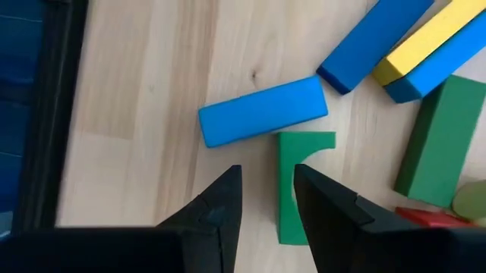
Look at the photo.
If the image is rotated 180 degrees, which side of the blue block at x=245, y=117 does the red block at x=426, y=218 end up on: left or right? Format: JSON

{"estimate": "left"}

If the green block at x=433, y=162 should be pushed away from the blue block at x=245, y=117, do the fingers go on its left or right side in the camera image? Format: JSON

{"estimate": "left"}

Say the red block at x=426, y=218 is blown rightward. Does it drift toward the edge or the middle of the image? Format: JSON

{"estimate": "the edge"}

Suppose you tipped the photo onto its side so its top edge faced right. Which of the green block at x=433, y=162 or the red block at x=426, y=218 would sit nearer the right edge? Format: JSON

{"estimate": "the green block"}

